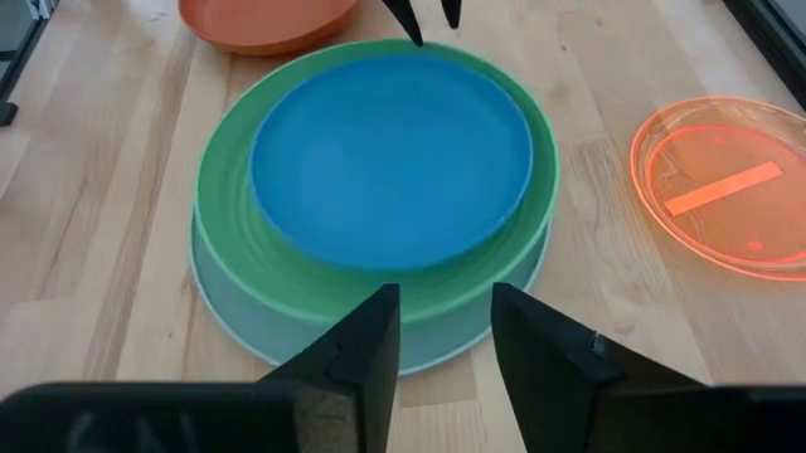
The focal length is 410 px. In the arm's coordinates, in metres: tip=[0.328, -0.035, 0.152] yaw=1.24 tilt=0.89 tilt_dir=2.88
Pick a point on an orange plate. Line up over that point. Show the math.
Orange plate: at (718, 161)
Where the gripper would land: (445, 391)
Error right in the image ≈ 0.218 m
Error up in the image ≈ 0.163 m
Image right, in the arm's axes = (cos(yaw), sin(yaw)) = (cos(1.24), sin(1.24)) = (0.325, 0.946)
Image up, in the arm's axes = (-sin(yaw), cos(yaw)) = (-0.946, 0.325)
Move = error right × image right + error up × image up = 0.218 × (0.325, 0.946) + 0.163 × (-0.946, 0.325) = (-0.083, 0.259) m
New position = tip + move = (0.328, -0.035) + (-0.083, 0.259) = (0.245, 0.224) m
Distance to move = √((-0.083)² + 0.259²) = 0.272 m
Lined up before moving (within 0.02 m)? 0.272 ≥ 0.02, so no
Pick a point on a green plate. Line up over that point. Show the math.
Green plate: at (311, 290)
Where the gripper would land: (445, 391)
Error right in the image ≈ -0.079 m
Error up in the image ≈ 0.053 m
Image right, in the arm's axes = (cos(yaw), sin(yaw)) = (cos(1.24), sin(1.24)) = (0.325, 0.946)
Image up, in the arm's axes = (-sin(yaw), cos(yaw)) = (-0.946, 0.325)
Move = error right × image right + error up × image up = -0.079 × (0.325, 0.946) + 0.053 × (-0.946, 0.325) = (-0.076, -0.058) m
New position = tip + move = (0.328, -0.035) + (-0.076, -0.058) = (0.252, -0.093) m
Distance to move = √((-0.076)² + (-0.058)²) = 0.096 m
Lined up before moving (within 0.02 m)? 0.096 ≥ 0.02, so no
